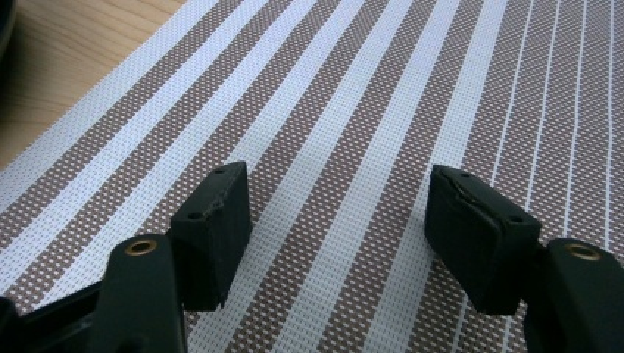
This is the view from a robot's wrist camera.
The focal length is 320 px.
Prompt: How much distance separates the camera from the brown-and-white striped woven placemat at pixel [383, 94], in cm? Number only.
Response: 13.8

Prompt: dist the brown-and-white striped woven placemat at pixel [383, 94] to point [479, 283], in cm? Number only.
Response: 9.0

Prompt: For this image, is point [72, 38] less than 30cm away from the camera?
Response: Yes

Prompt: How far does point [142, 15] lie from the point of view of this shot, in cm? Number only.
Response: 16.1

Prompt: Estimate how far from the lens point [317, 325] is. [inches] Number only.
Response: 3.7

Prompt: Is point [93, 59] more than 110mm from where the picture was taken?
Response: Yes

